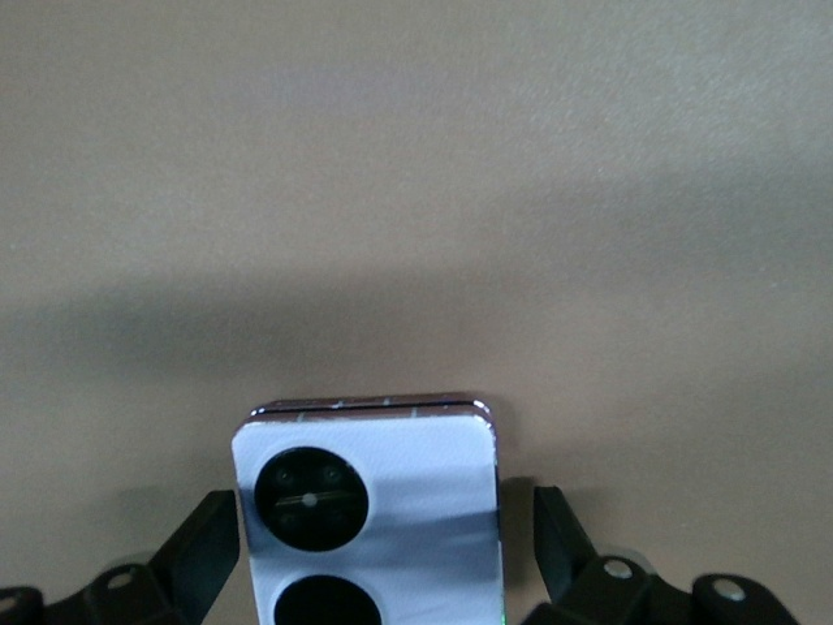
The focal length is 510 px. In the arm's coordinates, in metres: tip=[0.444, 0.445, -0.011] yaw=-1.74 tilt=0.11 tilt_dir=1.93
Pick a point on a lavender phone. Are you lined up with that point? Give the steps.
Lavender phone: at (371, 521)
Going straight down, the gripper lands at: (386, 497)
Offset right in the picture ≈ 0.000 m
Offset up in the picture ≈ 0.009 m, ignoring height (the point only appears below the landing spot because of the viewpoint)
Picture right, in the arm's axes = (cos(yaw), sin(yaw)) = (cos(-1.74), sin(-1.74)) = (-0.168, -0.986)
Picture up, in the arm's axes = (-sin(yaw), cos(yaw)) = (0.986, -0.168)
Move = offset right × picture right + offset up × picture up = 0.000 × (-0.168, -0.986) + 0.009 × (0.986, -0.168) = (0.009, -0.002) m
Target = tip + move = (0.444, 0.445) + (0.009, -0.002) = (0.453, 0.443) m
Distance to move = √(0.009² + (-0.002)²) = 0.009 m
Lined up (within 0.02 m)? 0.009 < 0.02, so yes
